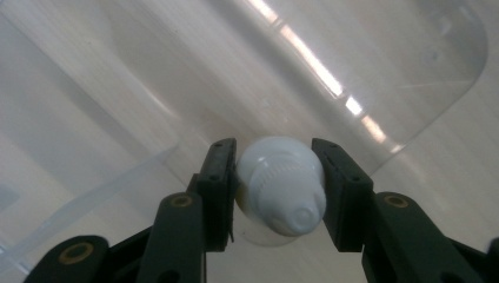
Depth of the small white bottle at [280, 184] from the viewer?
~2.8 inches
Could a parallel gripper set to 2 inches close around the small white bottle at [280, 184]?
yes
